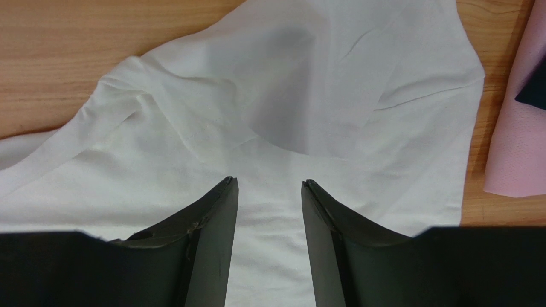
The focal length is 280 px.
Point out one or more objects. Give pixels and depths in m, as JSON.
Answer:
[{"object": "pink shirt", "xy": [512, 147], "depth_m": 0.176}]

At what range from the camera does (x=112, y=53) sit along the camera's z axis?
137 millimetres

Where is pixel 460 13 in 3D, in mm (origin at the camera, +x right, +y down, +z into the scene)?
(105, -77, 150)

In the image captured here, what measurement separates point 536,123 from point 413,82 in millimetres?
77

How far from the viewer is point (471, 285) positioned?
1.19 inches

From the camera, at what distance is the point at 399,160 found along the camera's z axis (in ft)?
0.626

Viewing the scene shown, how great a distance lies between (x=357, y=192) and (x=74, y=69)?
0.188 metres

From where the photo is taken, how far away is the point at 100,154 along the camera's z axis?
6.33 inches

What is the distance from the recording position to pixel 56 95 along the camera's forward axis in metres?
0.143

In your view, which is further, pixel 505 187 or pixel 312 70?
pixel 505 187

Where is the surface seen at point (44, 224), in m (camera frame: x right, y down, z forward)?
(-0.147, 0.047, 0.178)

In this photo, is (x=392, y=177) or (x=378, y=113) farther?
(x=392, y=177)

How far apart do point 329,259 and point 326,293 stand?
0.015m

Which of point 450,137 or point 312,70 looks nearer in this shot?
point 312,70

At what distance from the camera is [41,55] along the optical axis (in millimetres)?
134

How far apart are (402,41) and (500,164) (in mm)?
113

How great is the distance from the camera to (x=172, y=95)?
13.8 cm

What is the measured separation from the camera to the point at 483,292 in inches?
1.17
